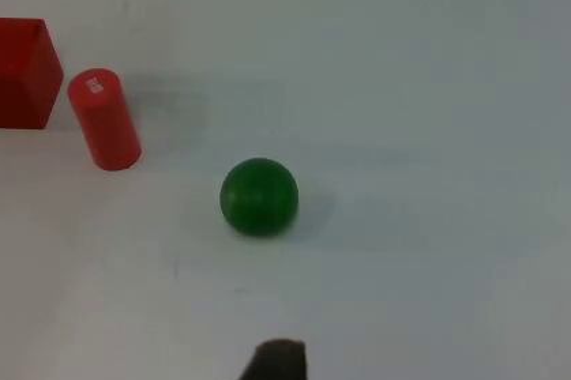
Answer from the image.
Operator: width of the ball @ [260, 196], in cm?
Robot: Around 4.2 centimetres.
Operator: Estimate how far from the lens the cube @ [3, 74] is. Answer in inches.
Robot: Around 19.0 inches.
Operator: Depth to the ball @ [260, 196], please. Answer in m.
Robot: Around 0.444 metres.
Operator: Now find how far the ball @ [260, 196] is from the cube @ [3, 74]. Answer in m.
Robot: Around 0.171 metres.
